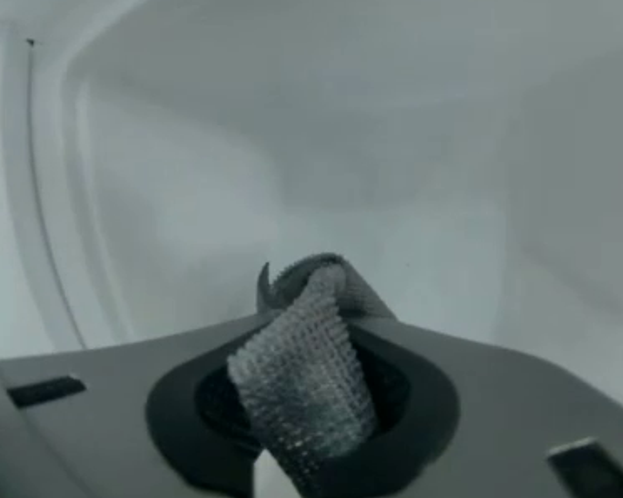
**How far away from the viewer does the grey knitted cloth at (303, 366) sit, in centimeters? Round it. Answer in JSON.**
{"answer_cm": 8}

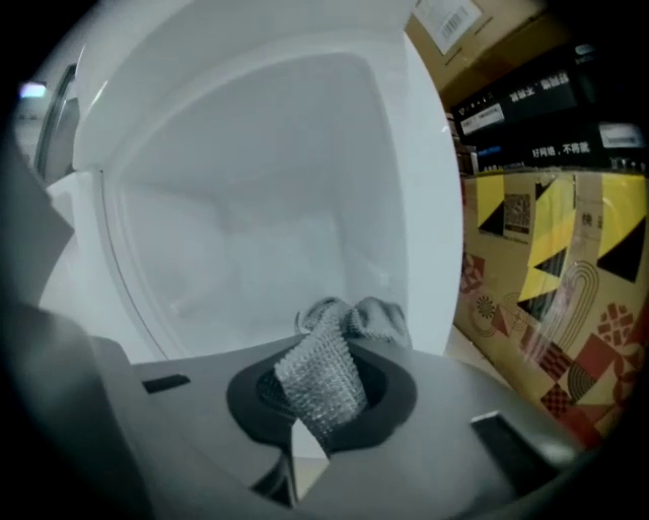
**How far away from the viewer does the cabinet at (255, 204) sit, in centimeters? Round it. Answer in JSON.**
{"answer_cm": 22}

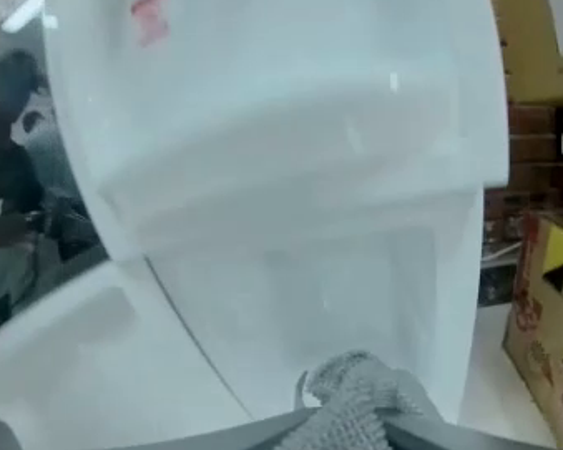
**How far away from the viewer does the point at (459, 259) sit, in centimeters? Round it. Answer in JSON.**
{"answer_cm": 19}

